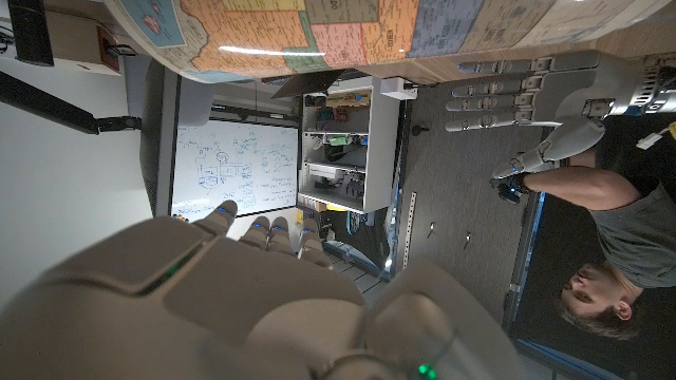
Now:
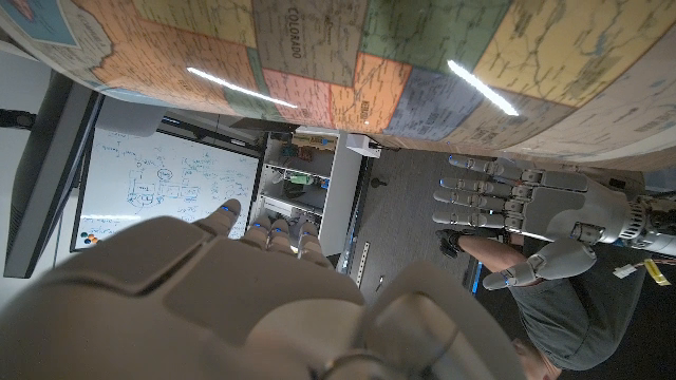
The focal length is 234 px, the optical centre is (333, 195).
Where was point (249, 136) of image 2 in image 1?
[286, 108]
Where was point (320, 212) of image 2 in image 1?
[363, 169]
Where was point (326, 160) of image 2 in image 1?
[363, 116]
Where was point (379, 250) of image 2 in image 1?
[427, 198]
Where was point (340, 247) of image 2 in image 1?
[387, 201]
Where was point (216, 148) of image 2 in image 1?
[258, 125]
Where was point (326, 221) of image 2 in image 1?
[370, 177]
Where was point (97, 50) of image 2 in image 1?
[197, 43]
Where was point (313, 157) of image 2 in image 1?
[348, 116]
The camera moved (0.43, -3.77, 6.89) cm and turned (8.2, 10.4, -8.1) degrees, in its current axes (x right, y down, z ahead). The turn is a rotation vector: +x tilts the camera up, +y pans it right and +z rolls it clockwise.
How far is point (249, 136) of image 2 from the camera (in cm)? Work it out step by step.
Same point in image 1: (286, 108)
Lens distortion: small
With the camera's turn undone = (286, 108) rotated by (-8.2, -10.4, 8.1) degrees = (254, 132)
Shift in x = 254 - 249 = 5 px, too small to triangulate
Depth by eye ≈ 219.9 cm
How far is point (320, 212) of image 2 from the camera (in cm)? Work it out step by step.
Same point in image 1: (363, 169)
Lens distortion: small
With the camera's turn undone = (363, 169) rotated by (-8.2, -10.4, 8.1) degrees = (321, 204)
Shift in y = 204 - 212 = -8 px, too small to triangulate
Depth by eye ≈ 213.3 cm
